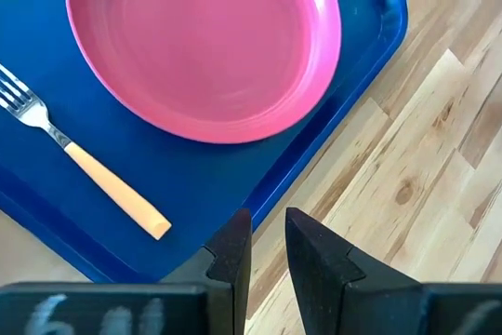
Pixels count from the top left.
The gap between the jaw tips and the fork near (21, 102) is about 0.255 m.
